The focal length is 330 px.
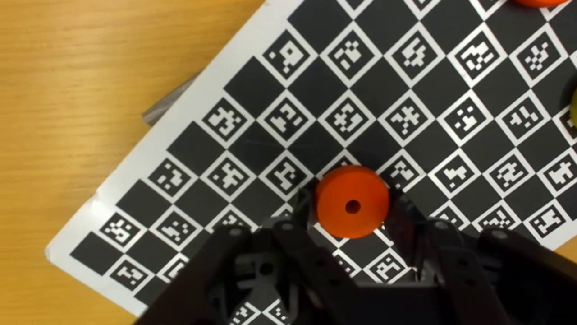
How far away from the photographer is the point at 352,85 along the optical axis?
0.149m

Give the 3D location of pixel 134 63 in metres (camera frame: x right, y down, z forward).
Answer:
(-0.077, -0.050, 0.163)

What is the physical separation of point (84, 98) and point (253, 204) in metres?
0.101

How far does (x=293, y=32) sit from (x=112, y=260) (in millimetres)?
147

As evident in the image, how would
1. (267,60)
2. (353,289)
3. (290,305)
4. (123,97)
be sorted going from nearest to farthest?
(353,289)
(290,305)
(267,60)
(123,97)

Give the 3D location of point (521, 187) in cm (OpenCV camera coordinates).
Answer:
(12.0, 1.2, 17.2)

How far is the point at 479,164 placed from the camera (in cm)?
16.6

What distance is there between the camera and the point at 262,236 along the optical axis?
0.406 ft

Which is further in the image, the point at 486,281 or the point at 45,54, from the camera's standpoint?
the point at 45,54

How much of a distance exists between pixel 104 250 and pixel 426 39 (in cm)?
18.7

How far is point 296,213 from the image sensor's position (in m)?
0.138

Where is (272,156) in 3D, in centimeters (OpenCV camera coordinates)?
(-0.8, -0.4, 15.9)

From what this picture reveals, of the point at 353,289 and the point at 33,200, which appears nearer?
the point at 353,289

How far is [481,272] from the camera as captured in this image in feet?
0.303

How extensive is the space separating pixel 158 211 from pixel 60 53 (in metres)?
0.090

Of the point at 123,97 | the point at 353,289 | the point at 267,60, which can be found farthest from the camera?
the point at 123,97

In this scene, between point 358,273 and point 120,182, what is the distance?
134 mm

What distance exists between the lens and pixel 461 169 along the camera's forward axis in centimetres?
16.6

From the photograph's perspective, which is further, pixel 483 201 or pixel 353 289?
pixel 483 201

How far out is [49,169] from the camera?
180 mm

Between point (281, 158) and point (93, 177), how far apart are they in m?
0.106

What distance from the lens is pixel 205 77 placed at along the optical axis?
0.476ft

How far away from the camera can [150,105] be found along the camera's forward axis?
0.557ft
